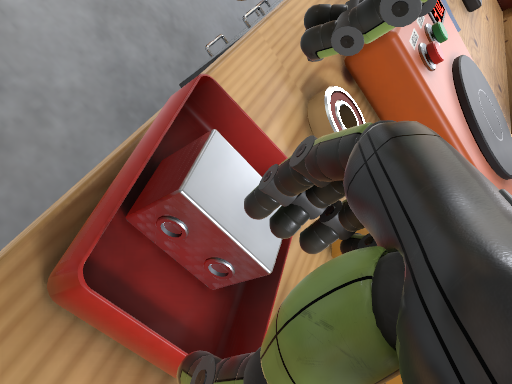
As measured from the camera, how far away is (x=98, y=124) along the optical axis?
131.6cm

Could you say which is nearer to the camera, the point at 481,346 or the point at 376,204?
the point at 481,346

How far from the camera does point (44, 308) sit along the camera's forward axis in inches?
8.02

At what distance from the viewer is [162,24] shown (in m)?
1.657

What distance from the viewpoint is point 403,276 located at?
93 mm

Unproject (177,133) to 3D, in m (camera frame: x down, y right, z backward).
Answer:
(-0.038, -0.052, -0.296)

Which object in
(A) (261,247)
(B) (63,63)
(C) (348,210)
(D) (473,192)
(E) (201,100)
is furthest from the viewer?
(B) (63,63)

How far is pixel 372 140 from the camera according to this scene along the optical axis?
131 millimetres

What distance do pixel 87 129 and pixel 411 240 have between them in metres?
1.309

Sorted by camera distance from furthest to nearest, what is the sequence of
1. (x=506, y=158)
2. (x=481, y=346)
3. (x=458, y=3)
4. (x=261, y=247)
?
(x=458, y=3), (x=506, y=158), (x=261, y=247), (x=481, y=346)

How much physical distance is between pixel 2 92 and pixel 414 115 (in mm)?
1040

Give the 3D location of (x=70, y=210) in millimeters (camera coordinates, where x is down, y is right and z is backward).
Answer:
(9, -94, -227)

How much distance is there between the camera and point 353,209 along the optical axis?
0.127m

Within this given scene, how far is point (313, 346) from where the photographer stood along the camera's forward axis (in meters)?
0.101

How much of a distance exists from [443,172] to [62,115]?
50.74 inches

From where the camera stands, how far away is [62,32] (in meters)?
1.327

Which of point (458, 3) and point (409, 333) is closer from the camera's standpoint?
point (409, 333)

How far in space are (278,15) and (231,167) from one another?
0.268 m

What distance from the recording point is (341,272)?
0.330 ft

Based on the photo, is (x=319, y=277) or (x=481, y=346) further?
(x=319, y=277)

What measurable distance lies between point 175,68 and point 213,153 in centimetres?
148.4

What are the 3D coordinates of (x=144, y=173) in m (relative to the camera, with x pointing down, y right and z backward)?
(-0.011, -0.066, -0.266)

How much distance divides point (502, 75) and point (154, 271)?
1.420 metres
